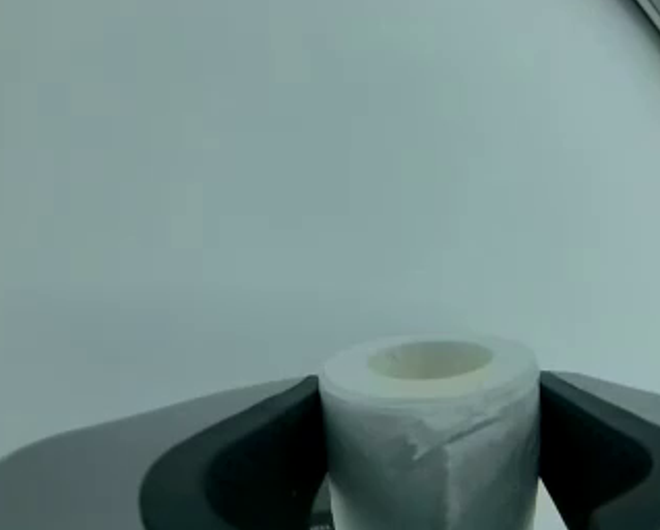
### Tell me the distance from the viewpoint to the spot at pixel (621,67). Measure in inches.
21.4in

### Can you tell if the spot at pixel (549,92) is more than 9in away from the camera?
Yes

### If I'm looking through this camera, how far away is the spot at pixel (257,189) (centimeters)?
29.6cm

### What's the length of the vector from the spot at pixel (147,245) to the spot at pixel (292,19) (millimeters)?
285mm

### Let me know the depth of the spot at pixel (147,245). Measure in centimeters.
27.1cm

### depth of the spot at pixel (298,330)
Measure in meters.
0.299m

